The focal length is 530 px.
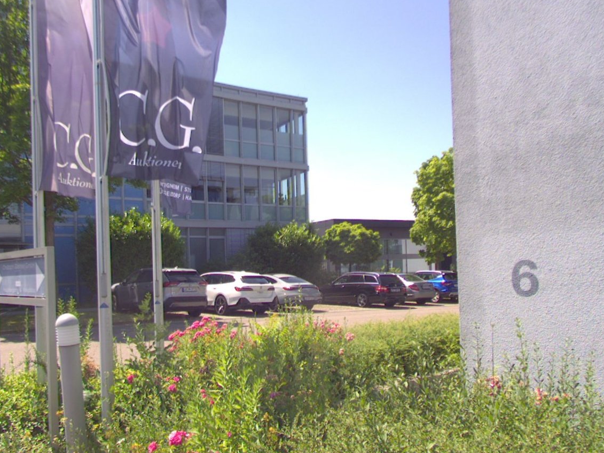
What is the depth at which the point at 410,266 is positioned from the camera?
64.4 m

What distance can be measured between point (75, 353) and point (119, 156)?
6723mm

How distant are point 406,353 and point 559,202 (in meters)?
4.12

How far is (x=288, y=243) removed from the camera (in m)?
27.3

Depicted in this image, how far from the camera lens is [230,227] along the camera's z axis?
3000cm

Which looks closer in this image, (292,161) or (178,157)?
(178,157)

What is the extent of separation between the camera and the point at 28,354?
9763mm

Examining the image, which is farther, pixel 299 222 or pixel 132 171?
pixel 299 222

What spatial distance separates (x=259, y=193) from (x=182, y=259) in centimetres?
842

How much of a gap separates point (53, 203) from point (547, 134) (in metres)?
14.9

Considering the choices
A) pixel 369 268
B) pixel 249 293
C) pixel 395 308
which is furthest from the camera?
pixel 369 268

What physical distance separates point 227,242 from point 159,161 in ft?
82.7

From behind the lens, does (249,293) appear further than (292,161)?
No

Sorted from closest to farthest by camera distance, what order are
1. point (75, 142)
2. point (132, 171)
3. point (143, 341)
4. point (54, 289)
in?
point (54, 289) → point (132, 171) → point (75, 142) → point (143, 341)

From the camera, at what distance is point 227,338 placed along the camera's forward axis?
21.6 feet

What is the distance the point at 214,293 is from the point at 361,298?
7.15 m

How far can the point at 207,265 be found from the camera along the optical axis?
29090mm

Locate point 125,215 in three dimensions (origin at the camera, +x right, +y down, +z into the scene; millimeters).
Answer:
(-7595, -461, 22414)

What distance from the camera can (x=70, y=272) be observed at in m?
24.3

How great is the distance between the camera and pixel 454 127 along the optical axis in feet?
21.6

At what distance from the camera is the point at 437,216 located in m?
29.3

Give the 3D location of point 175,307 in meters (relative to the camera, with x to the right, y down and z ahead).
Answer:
(-3.93, 2.44, 16.19)

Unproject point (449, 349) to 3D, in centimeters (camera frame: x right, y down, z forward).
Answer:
(262, 214, 964)
